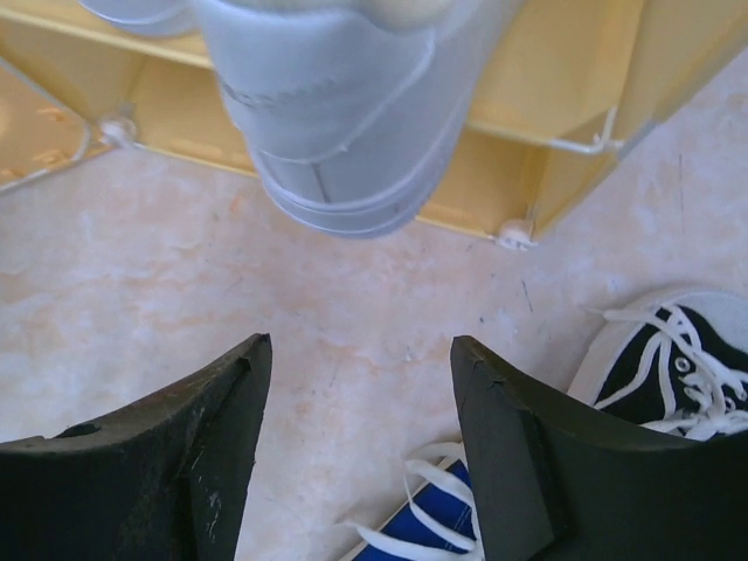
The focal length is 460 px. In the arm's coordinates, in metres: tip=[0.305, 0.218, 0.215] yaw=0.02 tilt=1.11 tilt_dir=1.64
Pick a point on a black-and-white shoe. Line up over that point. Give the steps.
Black-and-white shoe: pixel (663, 368)
Going straight down, the gripper lands at: (386, 373)
Gap right in the picture ≈ 0.162 m
Gap up in the picture ≈ 0.001 m
Picture right, in the arm's axes = (cos(yaw), sin(yaw)) = (cos(0.02), sin(0.02)) = (1.000, 0.020)
Picture up, in the arm's axes = (-sin(yaw), cos(yaw)) = (-0.020, 1.000)
Move = gap right × picture right + gap up × picture up = 0.162 × (1.000, 0.020) + 0.001 × (-0.020, 1.000) = (0.162, 0.004) m
New position = tip + move = (0.305, 0.218) + (0.162, 0.004) = (0.467, 0.222) m
Distance to move = √(0.162² + 0.004²) = 0.162 m
Lined up already (within 0.02 m)? 0.162 ≥ 0.02, so no
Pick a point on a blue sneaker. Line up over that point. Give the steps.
Blue sneaker: pixel (435, 526)
Going straight down, the gripper lands at: (386, 373)
Gap right in the picture ≈ 0.031 m
Gap up in the picture ≈ -0.093 m
Picture right, in the arm's axes = (cos(yaw), sin(yaw)) = (cos(0.02), sin(0.02)) = (1.000, 0.020)
Picture up, in the arm's axes = (-sin(yaw), cos(yaw)) = (-0.020, 1.000)
Move = gap right × picture right + gap up × picture up = 0.031 × (1.000, 0.020) + (-0.093) × (-0.020, 1.000) = (0.033, -0.092) m
New position = tip + move = (0.305, 0.218) + (0.033, -0.092) = (0.338, 0.126) m
Distance to move = √(0.033² + (-0.092)²) = 0.098 m
Lined up already (within 0.02 m)? 0.098 ≥ 0.02, so no
